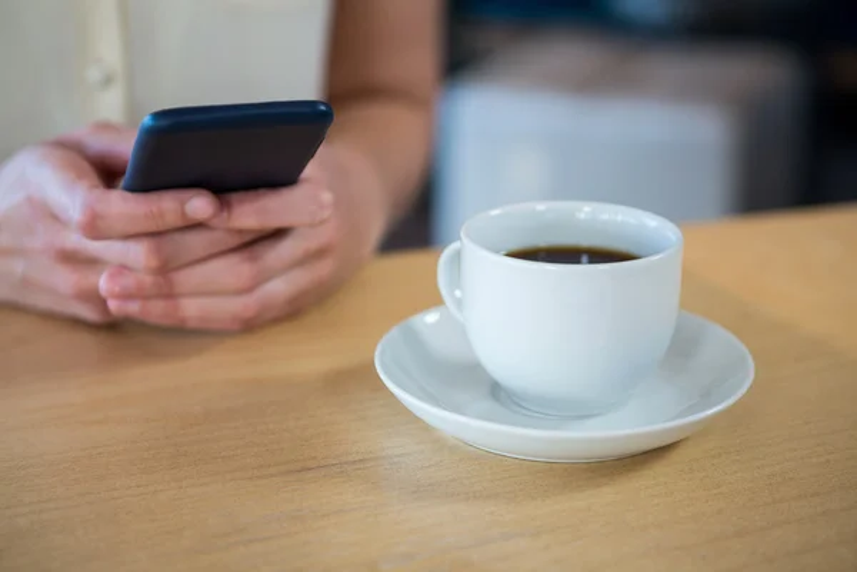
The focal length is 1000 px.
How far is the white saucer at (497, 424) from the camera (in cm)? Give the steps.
Endpoints: (377, 374), (753, 379)
Actual size ~ 19.8 cm
Size in pixels = sqrt((753 - 377)**2 + (379 - 374)**2) = 376 px
Distance = focal length * actual size / size in pixels = 1000 * 19.8 / 376 = 52.7 cm
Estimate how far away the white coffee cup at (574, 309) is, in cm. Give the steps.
Endpoints: (438, 286), (680, 286)
Actual size ~ 11.8 cm
Size in pixels = 680 - 438 = 242 px
Distance = focal length * actual size / size in pixels = 1000 * 11.8 / 242 = 48.8 cm
